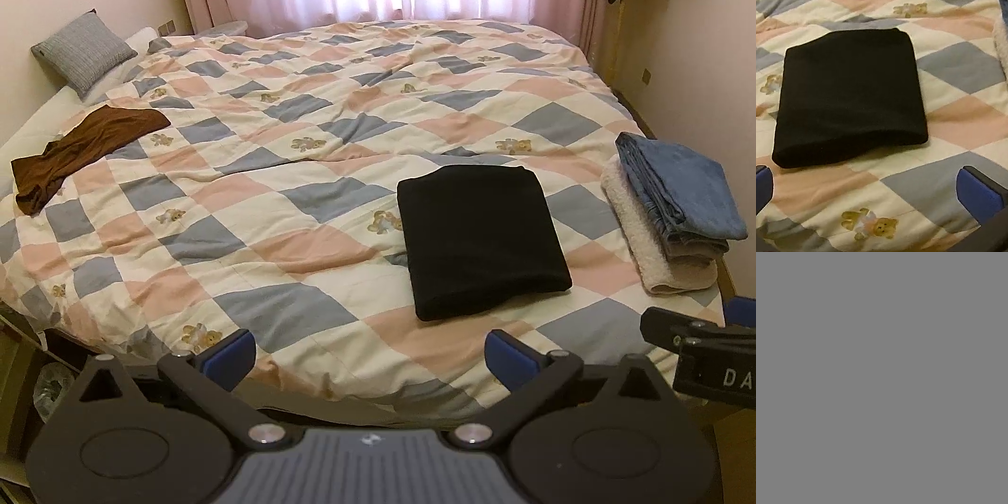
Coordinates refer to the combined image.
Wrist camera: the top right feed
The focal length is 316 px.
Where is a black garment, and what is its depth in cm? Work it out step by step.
Pixel: (850, 93)
Endpoints: (779, 107), (919, 82)
Size in pixels = sqrt((919 - 779)^2 + (107 - 82)^2) = 142 px
Real size: about 24.0 cm
Distance = focal length * real size / size in pixels = 316 * 24.0 / 142 = 53.4 cm
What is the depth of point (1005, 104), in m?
0.529
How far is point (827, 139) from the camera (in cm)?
46.0
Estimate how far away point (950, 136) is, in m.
0.490
